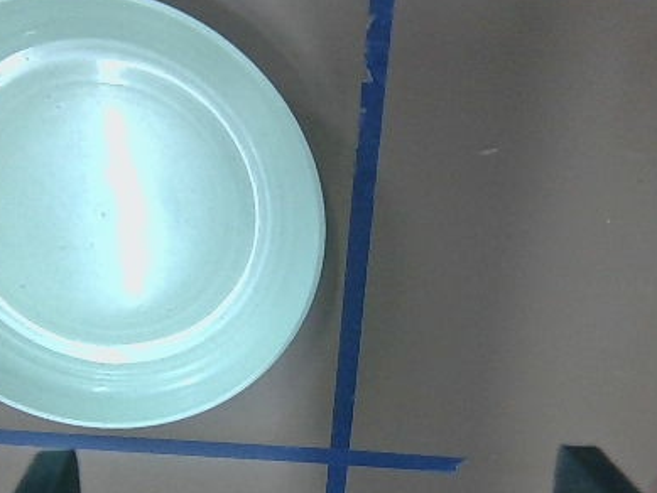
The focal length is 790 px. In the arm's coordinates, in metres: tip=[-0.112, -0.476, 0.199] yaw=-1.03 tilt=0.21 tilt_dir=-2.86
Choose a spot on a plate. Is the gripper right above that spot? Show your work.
Plate: pixel (93, 201)
Going straight down, the gripper lands at: (317, 196)
Offset right in the image ~ -0.098 m
Offset up in the image ~ -0.008 m
Image right, in the arm's axes = (cos(yaw), sin(yaw)) = (cos(-1.03), sin(-1.03)) = (0.515, -0.857)
Image up, in the arm's axes = (-sin(yaw), cos(yaw)) = (0.857, 0.515)
Move = offset right * image right + offset up * image up = -0.098 * (0.515, -0.857) + (-0.008) * (0.857, 0.515) = (-0.057, 0.080) m
Target = tip + move = (-0.112, -0.476) + (-0.057, 0.080) = (-0.169, -0.396) m
Distance to move = sqrt((-0.057)**2 + 0.080**2) = 0.098 m
Lined up (within 0.02 m)? 0.098 >= 0.02, so no
